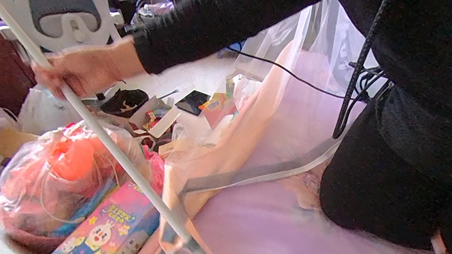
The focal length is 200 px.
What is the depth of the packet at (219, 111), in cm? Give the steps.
Edges: (205, 118), (232, 97)
True size ~ 20.4 cm
Size in the image = sqrt((232 - 205)**2 + (118 - 97)**2) = 34 px
Depth = focal length * true size / size in the image = 200 * 20.4 / 34 = 120.0 cm
